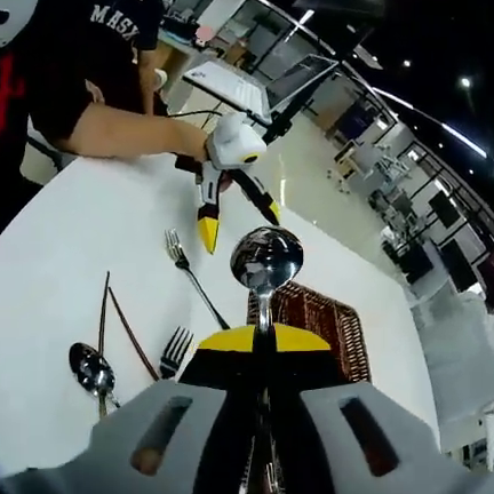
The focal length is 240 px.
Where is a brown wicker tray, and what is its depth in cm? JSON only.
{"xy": [297, 305], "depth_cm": 40.2}
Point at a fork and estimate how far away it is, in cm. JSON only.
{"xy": [175, 251], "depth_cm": 35.3}
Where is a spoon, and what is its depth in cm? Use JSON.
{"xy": [267, 259], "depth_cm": 13.9}
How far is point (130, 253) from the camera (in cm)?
30.4
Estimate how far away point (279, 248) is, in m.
0.14
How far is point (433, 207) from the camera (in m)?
3.31
